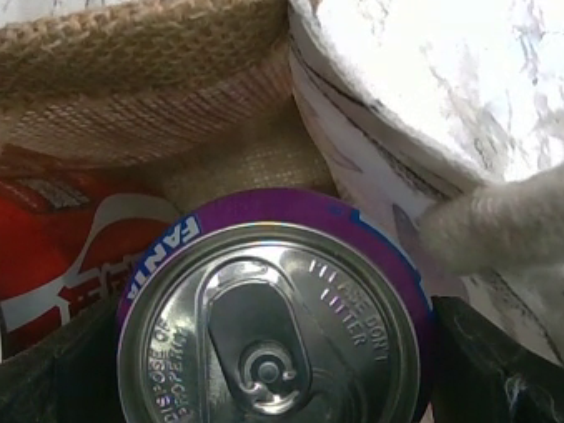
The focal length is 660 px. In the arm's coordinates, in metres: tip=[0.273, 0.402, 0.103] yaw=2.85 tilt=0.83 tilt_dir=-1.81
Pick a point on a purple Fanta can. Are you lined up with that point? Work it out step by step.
Purple Fanta can: at (270, 370)
Spot straight below the gripper: (281, 306)
Offset right in the image ≈ 0.001 m
Offset up in the image ≈ -0.006 m
Image right, in the arm's axes = (cos(yaw), sin(yaw)) = (cos(2.85), sin(2.85)) = (-0.958, 0.287)
Image up, in the arm's axes = (-sin(yaw), cos(yaw)) = (-0.287, -0.958)
Move = offset right × image right + offset up × image up = 0.001 × (-0.958, 0.287) + (-0.006) × (-0.287, -0.958) = (0.001, 0.006) m
New position = tip + move = (0.273, 0.402) + (0.001, 0.006) = (0.274, 0.408) m
Length of the move = √(0.001² + 0.006²) = 0.006 m
Lined up (within 0.02 m)? 0.006 < 0.02, so yes
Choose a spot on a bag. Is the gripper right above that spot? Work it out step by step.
Bag: at (108, 74)
Spot straight below the gripper: (281, 306)
Offset right in the image ≈ -0.020 m
Offset up in the image ≈ 0.042 m
Image right, in the arm's axes = (cos(yaw), sin(yaw)) = (cos(2.85), sin(2.85)) = (-0.958, 0.287)
Image up, in the arm's axes = (-sin(yaw), cos(yaw)) = (-0.287, -0.958)
Move = offset right × image right + offset up × image up = -0.020 × (-0.958, 0.287) + 0.042 × (-0.287, -0.958) = (0.007, -0.046) m
New position = tip + move = (0.273, 0.402) + (0.007, -0.046) = (0.280, 0.356) m
Length of the move = √(0.007² + (-0.046)²) = 0.047 m
Lined up (within 0.02 m)? 0.047 ≥ 0.02, so no
